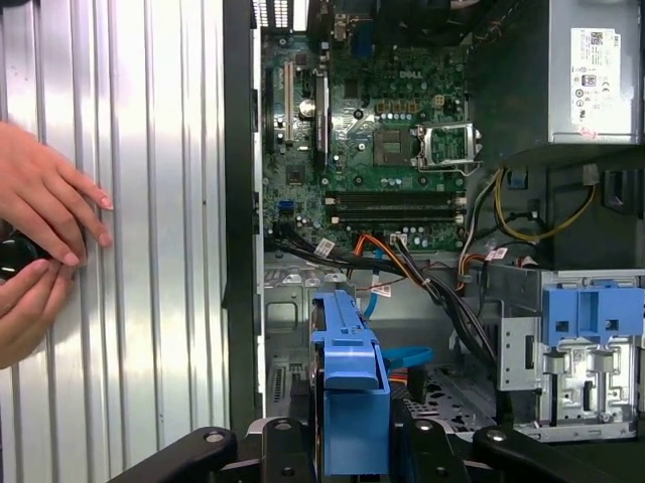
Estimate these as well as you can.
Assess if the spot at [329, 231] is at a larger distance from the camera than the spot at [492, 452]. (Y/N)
Y

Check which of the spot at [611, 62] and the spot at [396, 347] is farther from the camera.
the spot at [396, 347]

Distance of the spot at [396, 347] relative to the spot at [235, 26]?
14.8 in

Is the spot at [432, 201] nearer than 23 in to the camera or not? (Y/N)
Y

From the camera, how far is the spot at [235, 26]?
11.3 in

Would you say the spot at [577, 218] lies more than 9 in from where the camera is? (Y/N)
Y

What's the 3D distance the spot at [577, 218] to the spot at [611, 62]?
6.2 in

